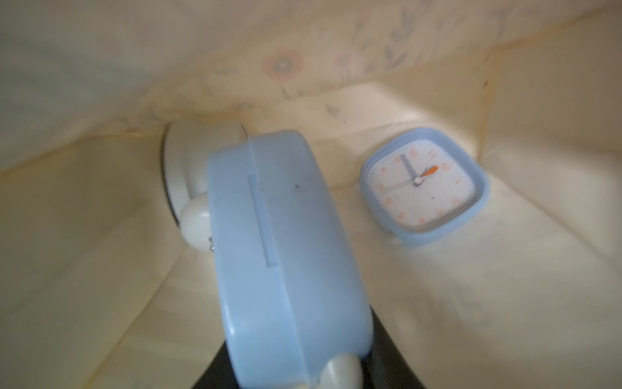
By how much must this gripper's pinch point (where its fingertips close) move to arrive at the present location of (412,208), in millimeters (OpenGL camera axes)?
(95, 35, -105)

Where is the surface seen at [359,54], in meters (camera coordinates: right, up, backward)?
(0.041, 0.101, -0.173)

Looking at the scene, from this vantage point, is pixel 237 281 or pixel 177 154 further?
pixel 177 154

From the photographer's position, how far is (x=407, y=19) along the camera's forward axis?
152 millimetres

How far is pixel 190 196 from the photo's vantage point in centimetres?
16.0

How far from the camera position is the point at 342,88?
20.6 centimetres

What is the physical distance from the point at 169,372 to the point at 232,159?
6.27 inches

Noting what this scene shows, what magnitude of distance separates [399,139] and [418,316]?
0.15m

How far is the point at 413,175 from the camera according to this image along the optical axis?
8.08 inches

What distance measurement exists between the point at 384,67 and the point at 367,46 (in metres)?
0.03

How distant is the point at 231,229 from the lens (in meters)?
0.07

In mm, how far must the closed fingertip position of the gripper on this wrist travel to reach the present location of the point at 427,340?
142

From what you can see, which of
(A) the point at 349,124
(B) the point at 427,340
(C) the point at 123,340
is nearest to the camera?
(C) the point at 123,340

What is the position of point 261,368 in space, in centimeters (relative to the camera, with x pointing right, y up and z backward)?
(-1.2, -4.2, -5.5)

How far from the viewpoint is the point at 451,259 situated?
0.666 ft

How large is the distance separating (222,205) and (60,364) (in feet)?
0.52

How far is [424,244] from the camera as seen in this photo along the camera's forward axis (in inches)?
8.32

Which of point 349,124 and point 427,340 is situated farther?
point 349,124

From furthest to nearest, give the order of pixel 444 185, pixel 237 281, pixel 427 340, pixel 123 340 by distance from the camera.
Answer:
pixel 444 185, pixel 427 340, pixel 123 340, pixel 237 281

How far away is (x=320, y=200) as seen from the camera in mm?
72

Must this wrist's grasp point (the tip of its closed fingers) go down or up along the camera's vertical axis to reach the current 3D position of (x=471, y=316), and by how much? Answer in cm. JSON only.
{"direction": "down", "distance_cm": 4.7}

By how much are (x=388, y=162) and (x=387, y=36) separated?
0.323 ft

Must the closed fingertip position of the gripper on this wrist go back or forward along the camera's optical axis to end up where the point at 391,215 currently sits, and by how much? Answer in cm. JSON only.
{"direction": "forward", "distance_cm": 10.5}

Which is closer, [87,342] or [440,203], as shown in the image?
[87,342]

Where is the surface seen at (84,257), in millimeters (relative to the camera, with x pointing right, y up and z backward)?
(-146, -41, -141)

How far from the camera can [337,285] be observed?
6.0 cm

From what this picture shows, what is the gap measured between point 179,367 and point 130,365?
0.03 metres
